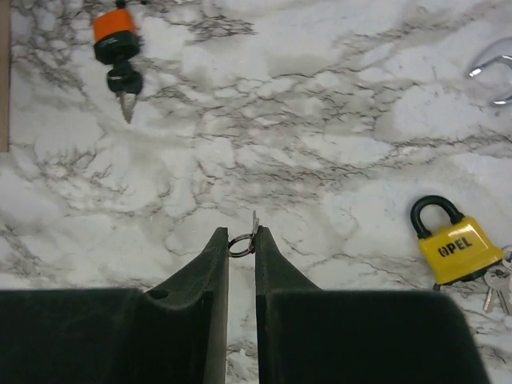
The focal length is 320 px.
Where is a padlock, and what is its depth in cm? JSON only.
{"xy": [459, 252], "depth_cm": 22.8}
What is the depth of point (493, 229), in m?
0.245
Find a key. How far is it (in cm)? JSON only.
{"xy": [497, 276], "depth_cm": 24.3}
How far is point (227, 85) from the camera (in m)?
0.303
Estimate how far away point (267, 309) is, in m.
0.041
